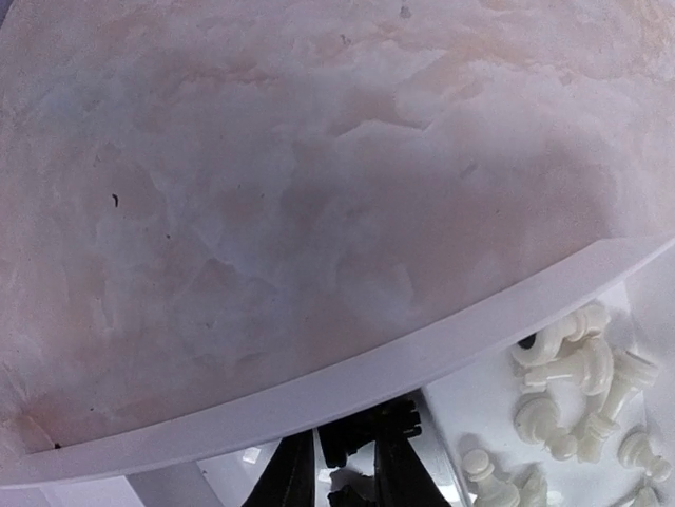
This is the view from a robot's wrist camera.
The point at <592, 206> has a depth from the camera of one hundred one millimetres.
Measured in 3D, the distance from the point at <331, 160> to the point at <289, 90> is twenty-six millimetres.
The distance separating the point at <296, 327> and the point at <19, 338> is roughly one hundred nineteen millimetres.
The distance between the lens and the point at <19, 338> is one hundred ten millimetres.
